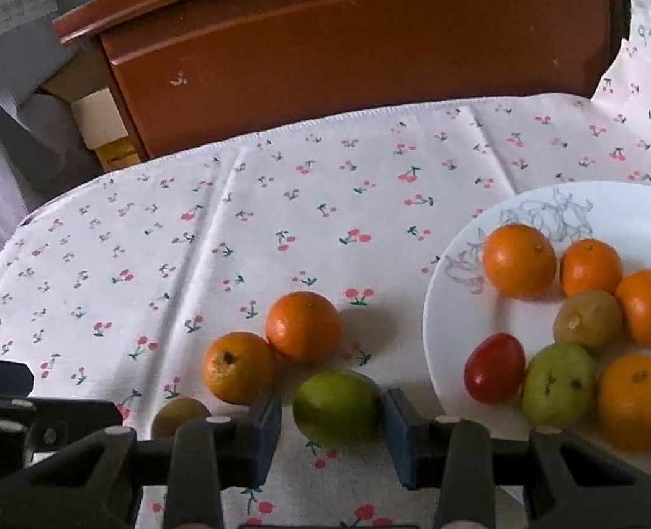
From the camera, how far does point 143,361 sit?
0.737ft

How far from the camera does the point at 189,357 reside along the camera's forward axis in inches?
8.64

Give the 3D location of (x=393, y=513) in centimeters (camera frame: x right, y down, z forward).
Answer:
(2.4, 8.6, 14.3)

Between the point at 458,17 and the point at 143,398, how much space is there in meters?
0.34

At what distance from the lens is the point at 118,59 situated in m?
0.35

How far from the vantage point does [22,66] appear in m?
0.48

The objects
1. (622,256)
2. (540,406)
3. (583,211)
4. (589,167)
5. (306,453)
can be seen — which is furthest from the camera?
(589,167)

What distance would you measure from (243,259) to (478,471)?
21.5 centimetres

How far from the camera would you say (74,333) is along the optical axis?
25.6 cm

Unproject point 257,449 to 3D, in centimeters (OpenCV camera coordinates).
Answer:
(-1.5, 4.1, 9.6)

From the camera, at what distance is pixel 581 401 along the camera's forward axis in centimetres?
13.0

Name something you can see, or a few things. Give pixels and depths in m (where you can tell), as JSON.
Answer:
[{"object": "cherry-print tablecloth", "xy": [272, 221], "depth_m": 0.291}, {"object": "small brown fruit", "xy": [180, 415]}, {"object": "green fruit", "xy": [337, 414], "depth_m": 0.143}]

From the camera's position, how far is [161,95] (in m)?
0.38

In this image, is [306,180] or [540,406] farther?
[306,180]

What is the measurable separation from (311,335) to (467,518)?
5.27 inches

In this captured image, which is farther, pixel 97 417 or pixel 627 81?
pixel 627 81

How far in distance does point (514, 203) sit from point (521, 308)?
7.0 cm

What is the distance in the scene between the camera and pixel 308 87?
14.49 inches
